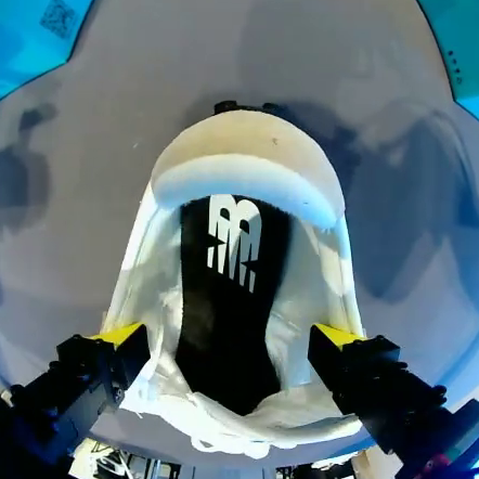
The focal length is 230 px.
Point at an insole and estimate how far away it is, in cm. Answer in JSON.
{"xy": [234, 236], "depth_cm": 12.3}
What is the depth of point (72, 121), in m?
0.143
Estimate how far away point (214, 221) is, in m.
0.122
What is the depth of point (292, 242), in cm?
12.0
